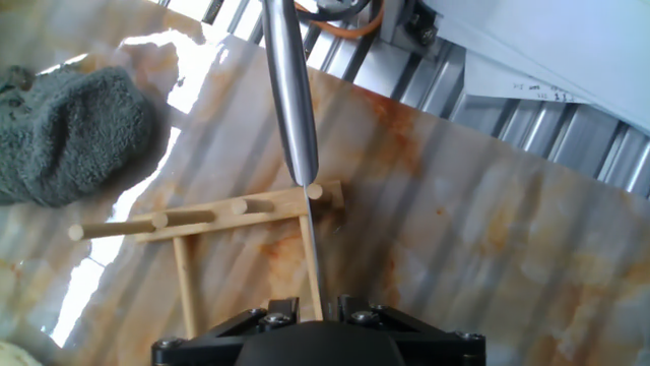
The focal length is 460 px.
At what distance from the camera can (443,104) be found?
0.35m

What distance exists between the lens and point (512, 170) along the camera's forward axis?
0.34 metres

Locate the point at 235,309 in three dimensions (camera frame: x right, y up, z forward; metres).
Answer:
(-0.070, -0.098, 0.347)

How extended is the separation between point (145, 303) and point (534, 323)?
28.9cm

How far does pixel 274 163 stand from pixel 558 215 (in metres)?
0.21

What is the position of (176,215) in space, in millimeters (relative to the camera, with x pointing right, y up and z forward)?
(-88, -21, 266)

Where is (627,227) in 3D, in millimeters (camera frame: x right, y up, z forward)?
(217, -35, 334)

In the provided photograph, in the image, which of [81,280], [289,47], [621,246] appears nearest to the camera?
[289,47]

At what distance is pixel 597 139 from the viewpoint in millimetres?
341

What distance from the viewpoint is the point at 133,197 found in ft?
1.17

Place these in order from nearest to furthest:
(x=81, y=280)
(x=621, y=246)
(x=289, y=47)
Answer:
(x=289, y=47) < (x=621, y=246) < (x=81, y=280)

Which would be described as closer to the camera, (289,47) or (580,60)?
(289,47)

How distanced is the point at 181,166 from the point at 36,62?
145mm

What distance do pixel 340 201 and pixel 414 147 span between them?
70 millimetres

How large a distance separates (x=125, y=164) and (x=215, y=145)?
2.84 inches

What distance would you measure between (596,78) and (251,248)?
28.3 centimetres

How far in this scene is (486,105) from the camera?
0.35 meters

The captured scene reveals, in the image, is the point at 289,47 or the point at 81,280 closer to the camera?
the point at 289,47

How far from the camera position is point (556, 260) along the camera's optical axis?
1.102ft

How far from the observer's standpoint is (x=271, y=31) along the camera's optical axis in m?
0.26

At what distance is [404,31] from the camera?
32.4 cm

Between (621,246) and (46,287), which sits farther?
(46,287)

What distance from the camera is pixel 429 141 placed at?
34.7 centimetres
